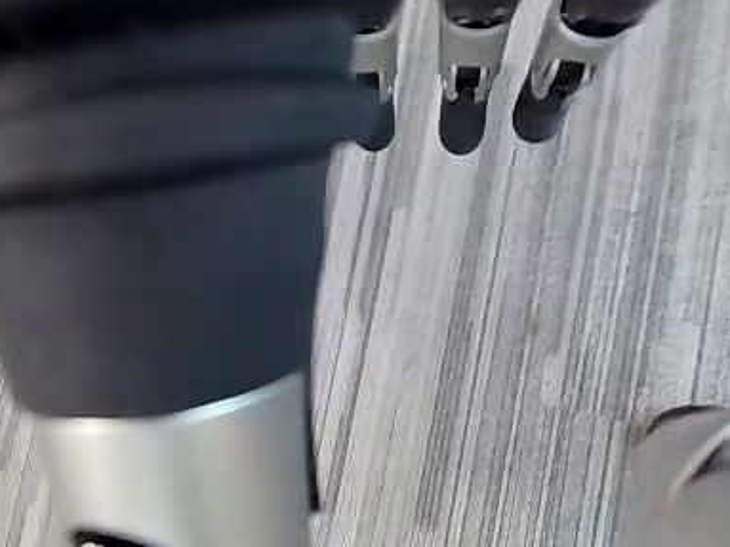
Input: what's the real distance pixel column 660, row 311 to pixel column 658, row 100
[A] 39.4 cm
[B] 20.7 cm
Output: B
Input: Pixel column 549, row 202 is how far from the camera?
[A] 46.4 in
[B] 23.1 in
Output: B
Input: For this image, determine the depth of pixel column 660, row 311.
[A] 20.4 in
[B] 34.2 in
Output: A
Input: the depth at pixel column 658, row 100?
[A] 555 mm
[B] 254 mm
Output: A
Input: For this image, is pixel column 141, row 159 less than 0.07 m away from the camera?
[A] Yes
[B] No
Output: A
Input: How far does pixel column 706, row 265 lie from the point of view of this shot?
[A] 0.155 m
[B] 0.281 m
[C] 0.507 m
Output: C
